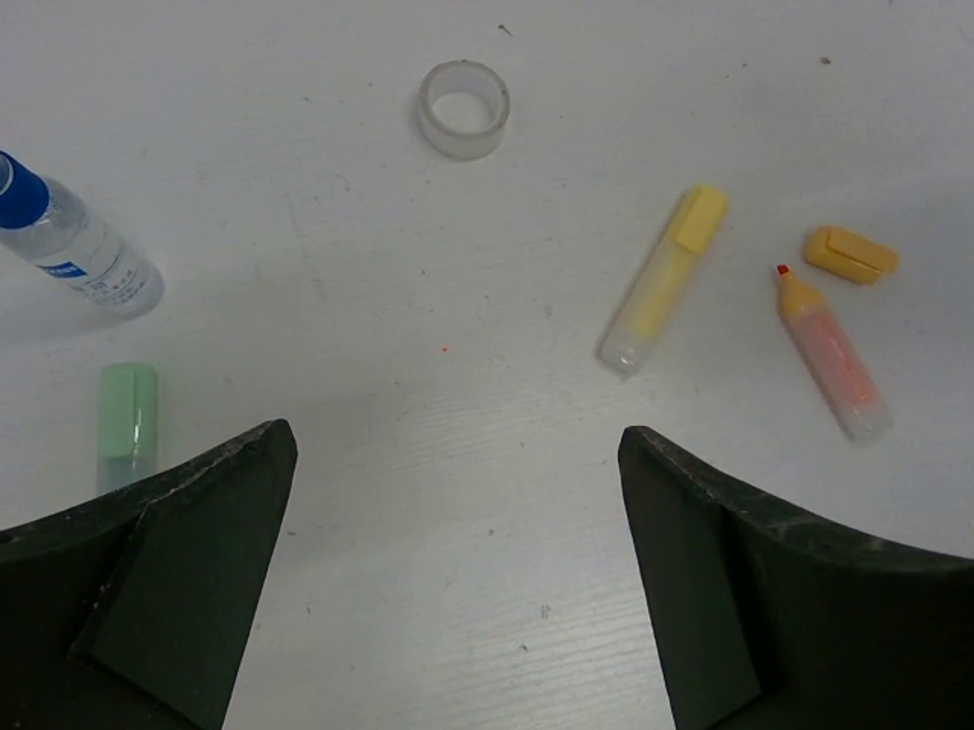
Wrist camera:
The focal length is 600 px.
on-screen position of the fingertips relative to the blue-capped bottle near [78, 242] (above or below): below
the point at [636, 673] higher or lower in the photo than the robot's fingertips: lower
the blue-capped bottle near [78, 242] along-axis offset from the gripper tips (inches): 4
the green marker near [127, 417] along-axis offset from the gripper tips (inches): 3
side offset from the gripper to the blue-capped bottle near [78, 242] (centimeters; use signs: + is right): -15
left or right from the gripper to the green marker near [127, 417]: left
